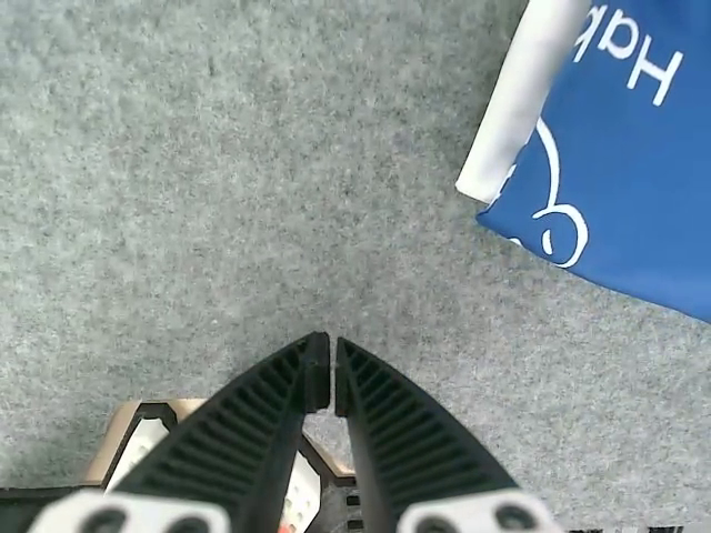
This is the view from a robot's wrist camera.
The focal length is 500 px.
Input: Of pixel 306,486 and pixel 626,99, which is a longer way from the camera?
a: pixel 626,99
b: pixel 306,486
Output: b
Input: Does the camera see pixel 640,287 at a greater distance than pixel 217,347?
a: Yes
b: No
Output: b
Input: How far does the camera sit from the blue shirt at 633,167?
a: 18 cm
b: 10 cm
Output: a
